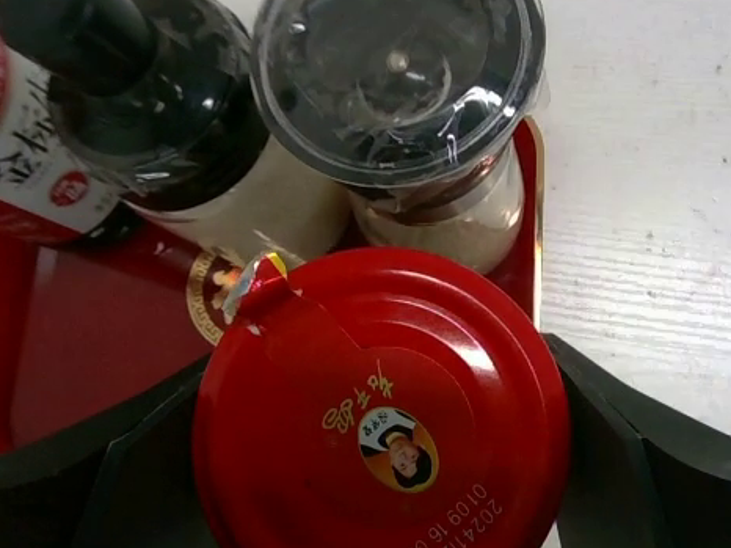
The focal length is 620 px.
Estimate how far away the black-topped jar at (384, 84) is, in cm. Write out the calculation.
True size ≈ 5.9 cm
Edges: (252, 65), (529, 105)
Size in the image = √((529 - 252)² + (105 - 65)²) = 280 px
Distance = focal length · true size / size in the image = 620 · 5.9 / 280 = 13.1 cm
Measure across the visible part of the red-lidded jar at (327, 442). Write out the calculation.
True size ≈ 5.1 cm
Edges: (195, 442), (568, 442)
Size in the image = 568 - 195 = 373 px
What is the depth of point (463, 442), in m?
0.097
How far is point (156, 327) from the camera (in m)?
0.261
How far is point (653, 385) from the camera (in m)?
0.234
